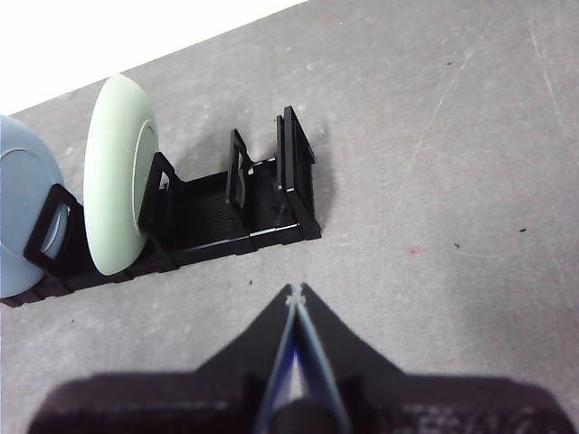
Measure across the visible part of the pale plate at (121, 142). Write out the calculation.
True size ≈ 18.2 cm
Edges: (106, 274), (130, 79)
Apparent size = √((130 − 106)² + (274 − 79)²) = 196 px
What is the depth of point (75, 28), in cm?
73.1
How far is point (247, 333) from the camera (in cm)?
9.5
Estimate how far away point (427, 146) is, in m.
0.43
